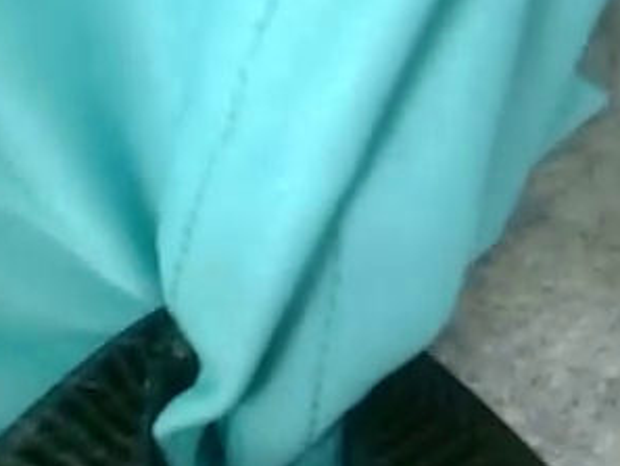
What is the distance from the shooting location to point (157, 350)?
0.118m

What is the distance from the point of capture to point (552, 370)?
114 millimetres

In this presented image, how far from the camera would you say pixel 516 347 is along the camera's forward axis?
112 millimetres

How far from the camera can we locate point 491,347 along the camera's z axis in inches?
4.41

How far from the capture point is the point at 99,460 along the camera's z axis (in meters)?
0.099
